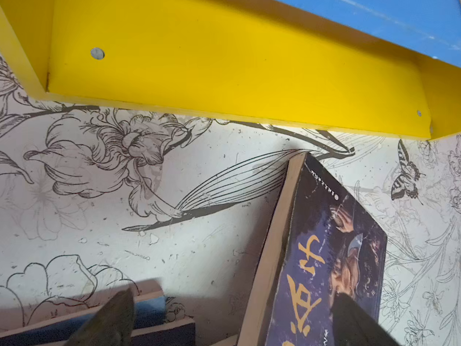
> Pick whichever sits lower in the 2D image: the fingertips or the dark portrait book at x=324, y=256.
the fingertips
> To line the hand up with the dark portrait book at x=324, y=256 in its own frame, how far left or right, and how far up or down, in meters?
0.083 to the right; 0.077 down
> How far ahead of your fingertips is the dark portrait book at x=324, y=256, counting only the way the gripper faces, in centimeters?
10.0
